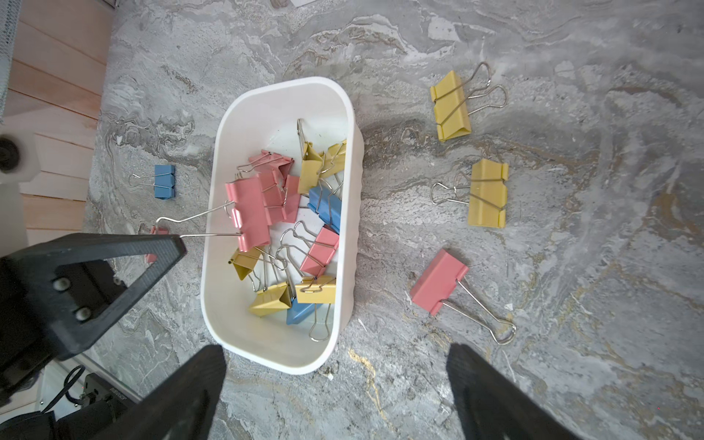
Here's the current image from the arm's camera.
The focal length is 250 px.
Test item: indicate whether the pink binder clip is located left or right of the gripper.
In the photo, the pink binder clip is found to the left of the gripper.
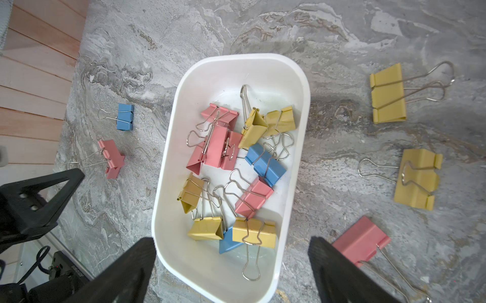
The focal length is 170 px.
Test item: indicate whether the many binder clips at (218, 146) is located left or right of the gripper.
In the photo, the many binder clips at (218, 146) is found to the left of the gripper.
